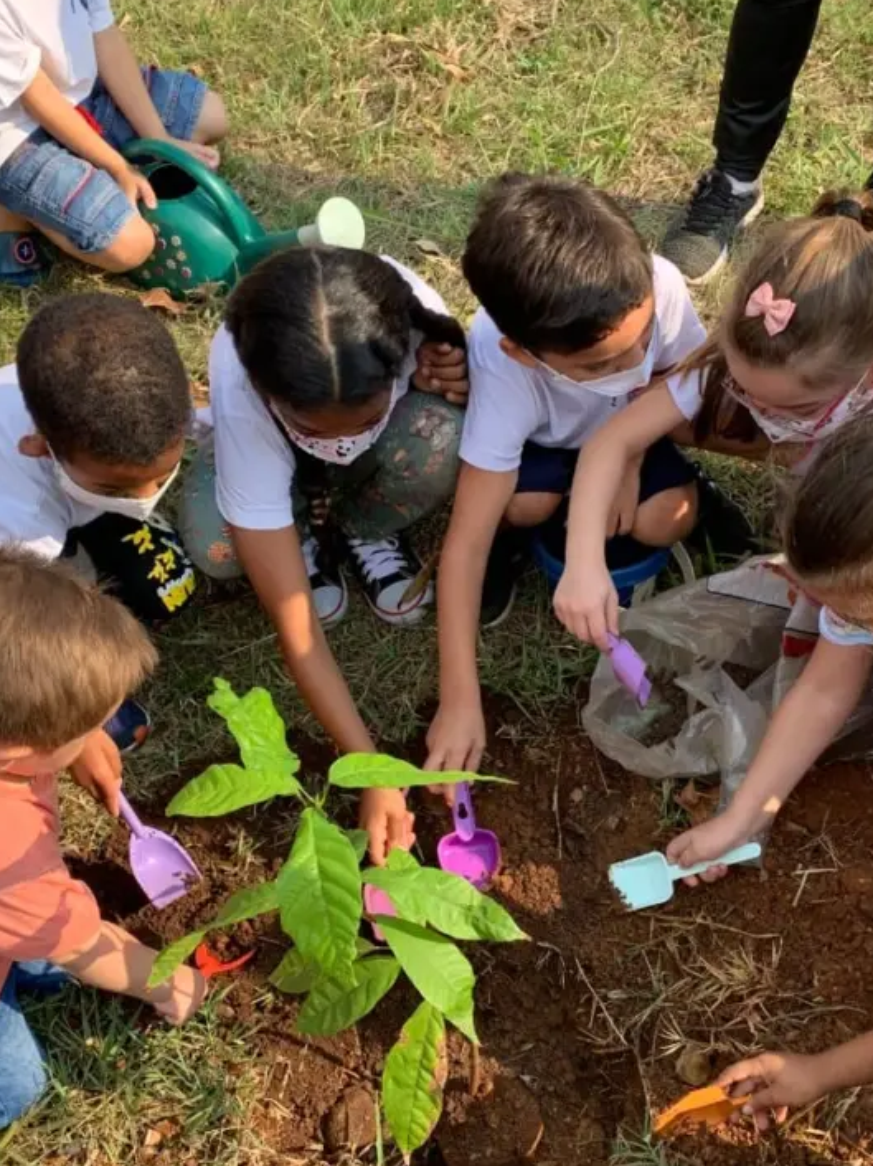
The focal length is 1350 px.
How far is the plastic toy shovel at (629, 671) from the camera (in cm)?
254.7
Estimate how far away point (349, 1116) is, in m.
2.21
